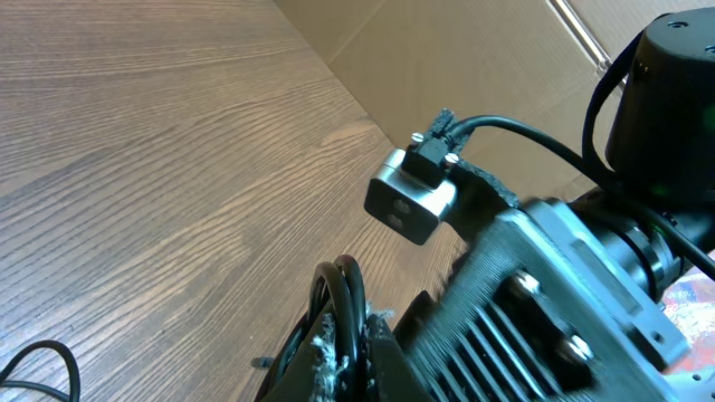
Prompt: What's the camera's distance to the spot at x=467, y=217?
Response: 6.8 in

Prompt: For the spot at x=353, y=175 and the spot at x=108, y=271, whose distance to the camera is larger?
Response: the spot at x=353, y=175

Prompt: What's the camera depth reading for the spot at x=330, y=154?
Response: 27.2 in

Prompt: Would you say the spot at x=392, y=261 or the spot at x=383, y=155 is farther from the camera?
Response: the spot at x=383, y=155

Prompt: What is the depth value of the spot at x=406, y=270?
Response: 26.1 in

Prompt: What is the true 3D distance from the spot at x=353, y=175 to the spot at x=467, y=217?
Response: 21.4 in

